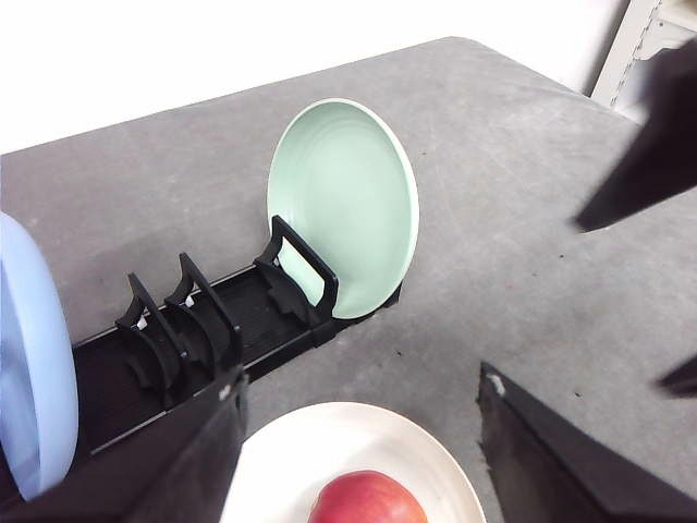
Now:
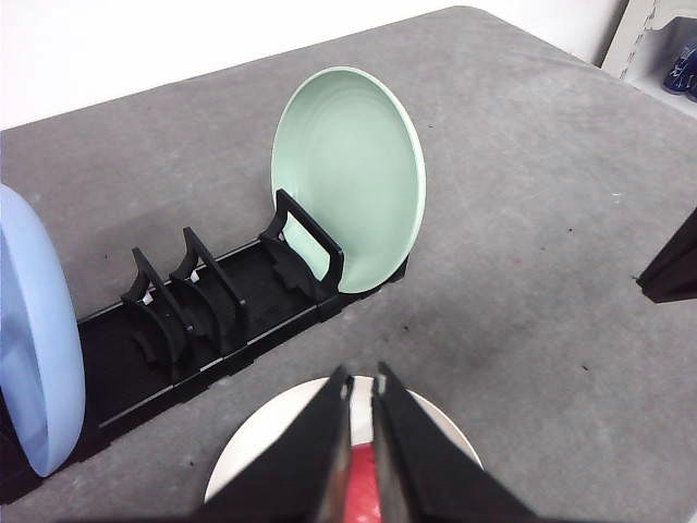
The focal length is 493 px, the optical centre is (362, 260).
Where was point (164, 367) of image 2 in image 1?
[158, 393]
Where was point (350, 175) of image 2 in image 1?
[344, 202]
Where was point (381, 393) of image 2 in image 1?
on the gripper
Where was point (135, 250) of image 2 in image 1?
[131, 275]
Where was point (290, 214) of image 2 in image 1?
[285, 239]
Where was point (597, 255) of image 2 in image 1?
[588, 281]
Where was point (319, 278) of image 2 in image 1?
[314, 303]
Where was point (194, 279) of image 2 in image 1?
[189, 304]
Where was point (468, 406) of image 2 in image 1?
[461, 433]
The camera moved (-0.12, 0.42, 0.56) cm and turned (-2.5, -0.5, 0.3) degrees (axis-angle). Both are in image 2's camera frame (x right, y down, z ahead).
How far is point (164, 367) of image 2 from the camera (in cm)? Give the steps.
Match in image 1: (158, 393)
Lens distortion: small
With the camera's turn undone = (158, 393) rotated by (2.5, 0.5, -0.3) degrees = (166, 371)
Parallax in y = 371 − 367 = 4 px, too small to triangulate
Depth by eye ≈ 41.3 cm
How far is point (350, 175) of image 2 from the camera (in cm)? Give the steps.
Match in image 1: (344, 202)
Lens distortion: small
With the camera's turn undone = (344, 202) rotated by (2.5, 0.5, -0.3) degrees = (348, 180)
Parallax in y = 180 − 175 = 5 px, too small to triangulate
Depth by eye ≈ 47.6 cm
